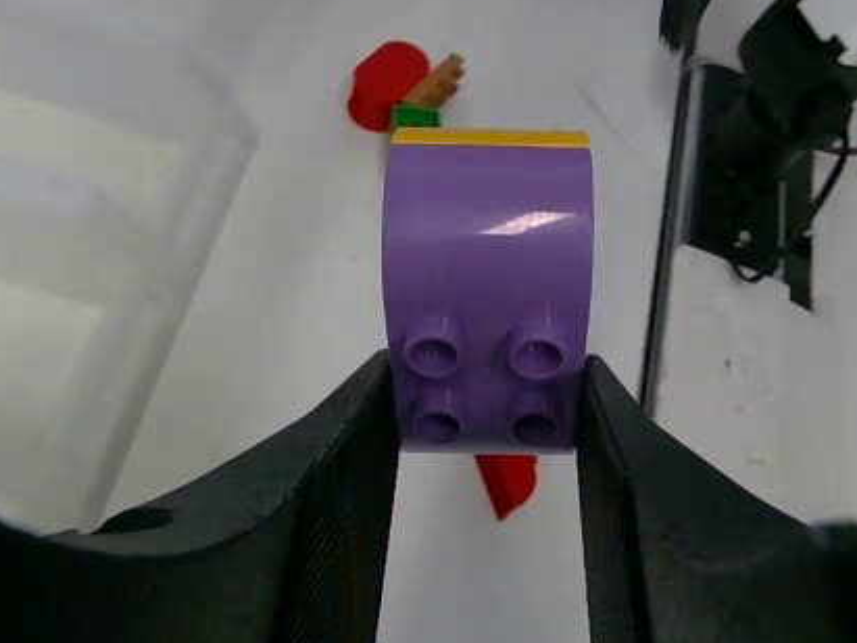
In this image, is the purple brick narrower than 6.6 cm? Answer yes or no.
Answer: yes
Give me the range from the camera to the purple brick. [centimetres]
Answer: 12.4 cm
Give the true size of the purple brick along its longest axis. [centimetres]
Answer: 5.2 cm
